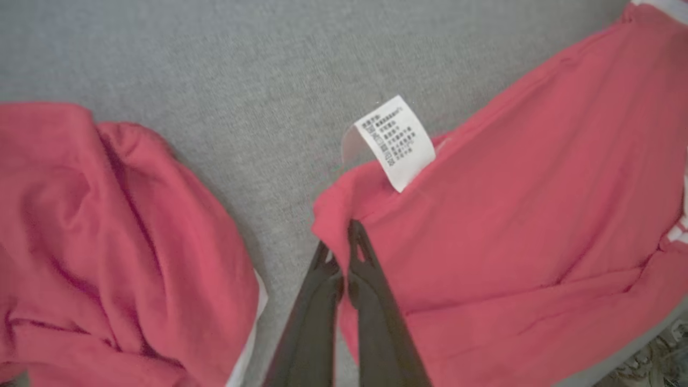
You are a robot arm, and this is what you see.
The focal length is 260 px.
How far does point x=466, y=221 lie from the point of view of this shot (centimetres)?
15.6 cm.
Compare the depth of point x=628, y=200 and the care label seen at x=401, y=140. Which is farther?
Point x=628, y=200.
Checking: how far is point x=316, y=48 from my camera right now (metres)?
0.161 m.
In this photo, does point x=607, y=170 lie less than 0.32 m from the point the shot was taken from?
Yes.
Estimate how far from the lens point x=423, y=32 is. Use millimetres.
172 mm.
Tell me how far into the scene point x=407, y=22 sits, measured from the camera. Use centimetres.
17.1 cm.
